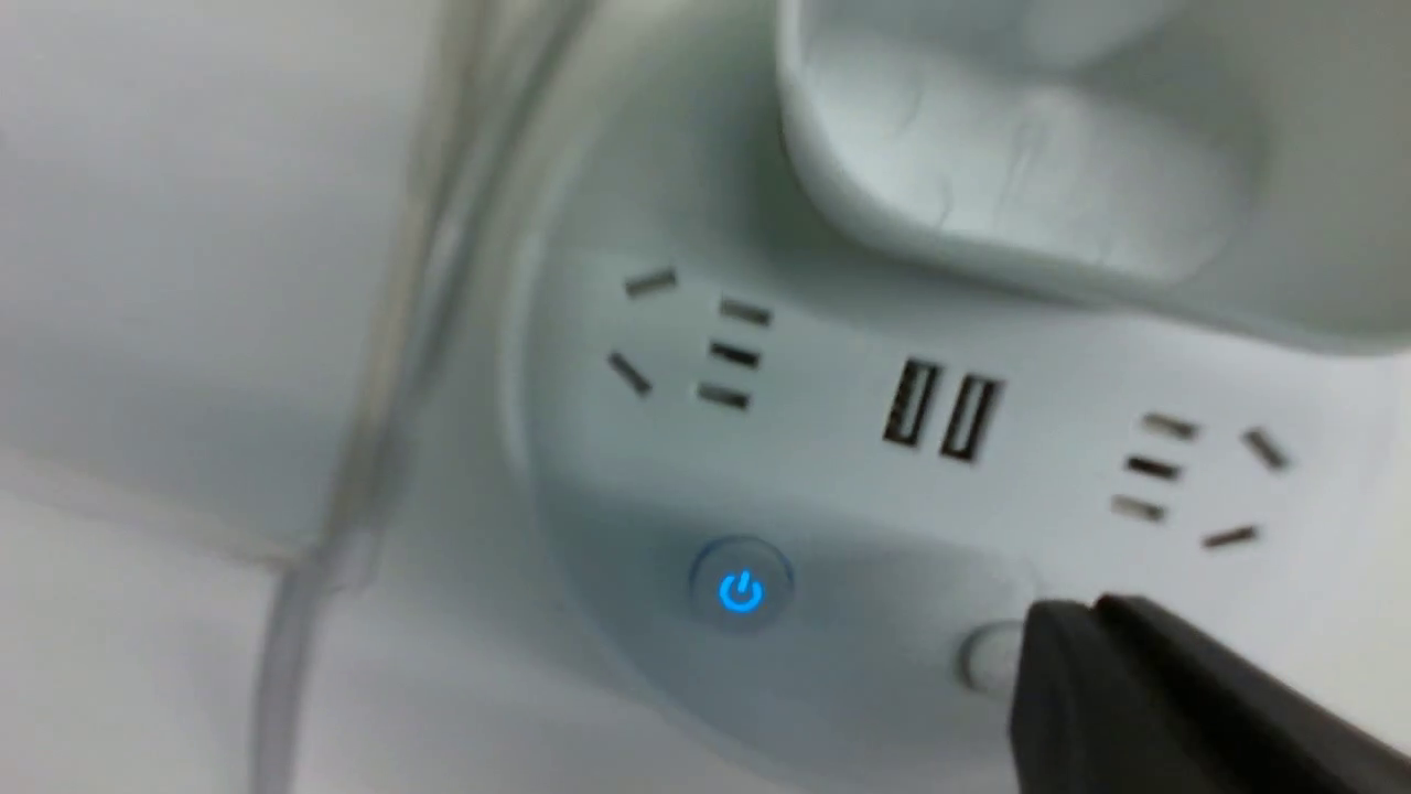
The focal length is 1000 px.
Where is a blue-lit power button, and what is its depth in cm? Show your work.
Pixel: (742, 575)
Edge pixels: (691, 584), (793, 584)
Size in the image = 793 - 691 = 102 px
Physical size ~ 1.5 cm
Distance from the camera = focal length * physical size / size in the image = 1000 * 1.5 / 102 = 14.7 cm
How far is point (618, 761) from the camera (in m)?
0.190
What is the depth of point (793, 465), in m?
0.145
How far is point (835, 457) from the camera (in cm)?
14.4
